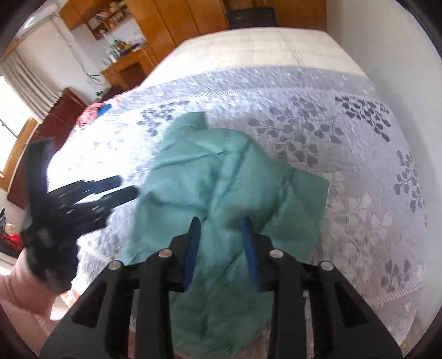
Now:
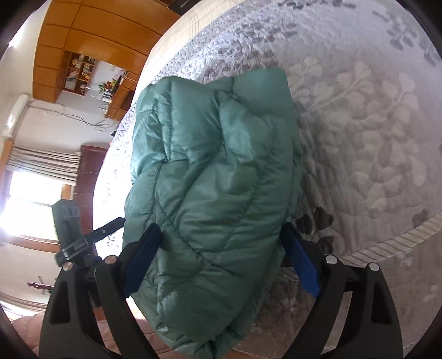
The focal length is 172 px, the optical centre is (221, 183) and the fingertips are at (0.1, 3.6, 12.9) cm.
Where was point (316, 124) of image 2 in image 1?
[323, 227]
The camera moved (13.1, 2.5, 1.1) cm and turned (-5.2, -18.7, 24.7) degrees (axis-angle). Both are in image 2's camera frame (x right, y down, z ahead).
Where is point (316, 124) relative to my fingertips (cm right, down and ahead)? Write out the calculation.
Match in image 1: (323, 227)
Lens distortion: too large to triangulate
Depth ≈ 15.0 cm
Right of the camera ≈ 9.8 cm
Down from the camera ≈ -6.0 cm
Offset = (right, down, depth) − fingertips = (9.8, -6.0, 15.0) − (0.1, 3.6, 12.9) = (9.7, -9.6, 2.1) cm
Between the fingers? no
